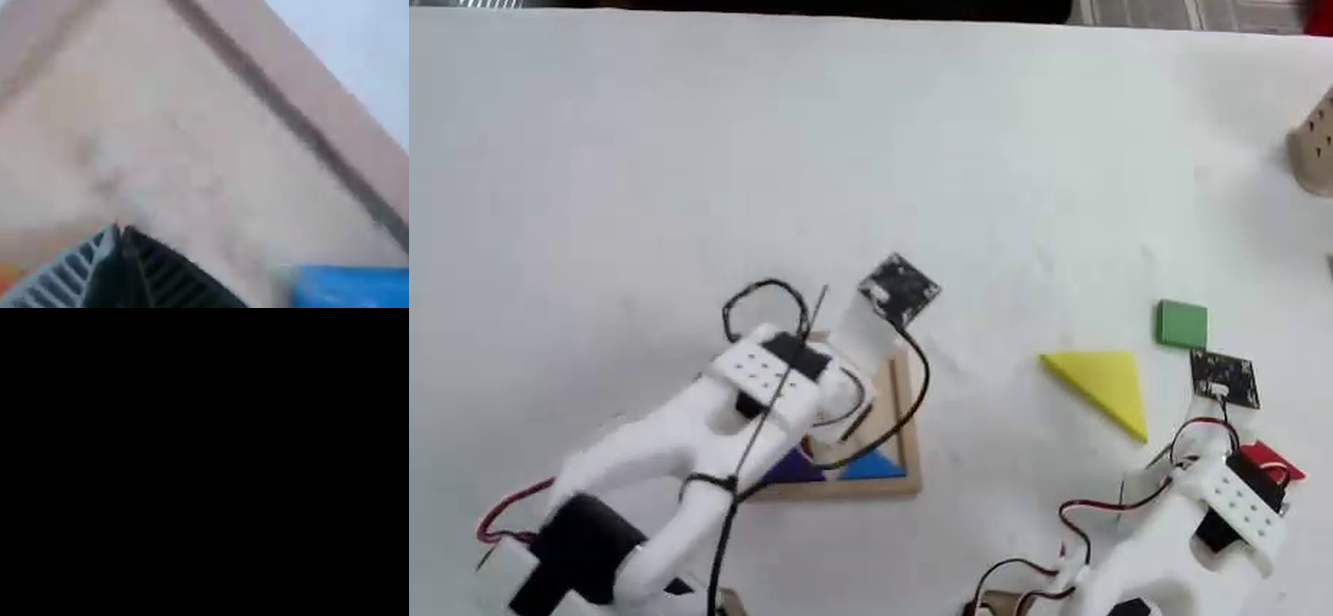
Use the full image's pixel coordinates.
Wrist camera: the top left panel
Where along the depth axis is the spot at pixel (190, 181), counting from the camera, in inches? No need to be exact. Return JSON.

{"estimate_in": 5}

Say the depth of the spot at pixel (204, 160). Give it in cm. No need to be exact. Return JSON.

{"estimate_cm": 13}

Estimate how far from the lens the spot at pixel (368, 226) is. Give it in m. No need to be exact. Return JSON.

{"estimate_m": 0.13}

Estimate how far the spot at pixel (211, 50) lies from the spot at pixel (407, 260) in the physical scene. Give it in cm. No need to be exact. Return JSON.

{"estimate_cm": 7}

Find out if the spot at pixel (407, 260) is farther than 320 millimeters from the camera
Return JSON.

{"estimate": false}

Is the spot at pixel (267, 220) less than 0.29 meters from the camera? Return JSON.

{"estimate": true}

